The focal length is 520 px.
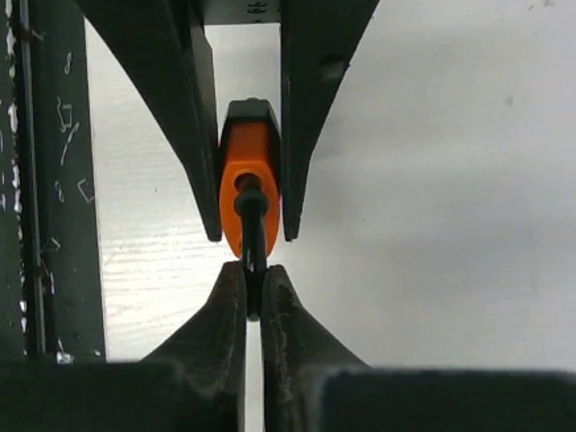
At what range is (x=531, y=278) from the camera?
285 mm

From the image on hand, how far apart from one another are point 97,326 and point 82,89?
14.3 centimetres

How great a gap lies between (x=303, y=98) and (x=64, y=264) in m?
0.220

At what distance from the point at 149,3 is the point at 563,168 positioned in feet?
0.842

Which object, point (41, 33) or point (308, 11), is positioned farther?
point (41, 33)

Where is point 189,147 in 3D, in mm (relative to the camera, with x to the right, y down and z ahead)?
(-30, -21, 155)

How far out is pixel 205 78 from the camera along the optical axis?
0.158m

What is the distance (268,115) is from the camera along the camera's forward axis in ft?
0.603

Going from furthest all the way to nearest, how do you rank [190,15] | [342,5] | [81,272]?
[81,272], [190,15], [342,5]

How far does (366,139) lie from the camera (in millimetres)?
291

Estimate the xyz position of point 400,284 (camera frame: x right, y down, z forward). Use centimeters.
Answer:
(6.1, 3.7, 28.5)

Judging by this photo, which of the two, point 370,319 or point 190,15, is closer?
point 190,15

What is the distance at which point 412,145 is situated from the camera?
29.0cm

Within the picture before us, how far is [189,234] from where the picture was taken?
0.289 m

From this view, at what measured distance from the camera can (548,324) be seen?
0.931 ft

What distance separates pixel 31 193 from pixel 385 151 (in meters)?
0.208

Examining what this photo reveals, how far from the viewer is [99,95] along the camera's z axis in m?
0.293

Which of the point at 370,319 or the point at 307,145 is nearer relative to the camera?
the point at 307,145

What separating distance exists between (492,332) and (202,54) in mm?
216

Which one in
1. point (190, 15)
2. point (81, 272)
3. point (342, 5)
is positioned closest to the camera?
point (342, 5)

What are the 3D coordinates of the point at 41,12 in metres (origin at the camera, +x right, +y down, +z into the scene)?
(-0.151, -0.125, 0.307)

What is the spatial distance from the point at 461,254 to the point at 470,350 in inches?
2.04

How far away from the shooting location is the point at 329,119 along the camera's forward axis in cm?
29.1
